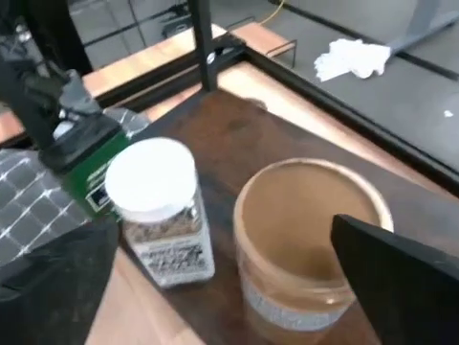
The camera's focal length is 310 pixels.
I need to move sideways to line up with the white-capped jar seen at x=154, y=193, and the move is 3.0 centimeters left.
Lining the jaws up with the tan-lidded jar seen at x=304, y=190 requires a translation of 3.5 centimeters right and 0.4 centimeters up.
Along where the gripper points, the separation between its tips and the tan-lidded jar seen at x=304, y=190 is 2.4 centimeters.
The gripper's remaining advance to be level with the white-capped jar seen at x=154, y=193 is 3.9 centimeters.
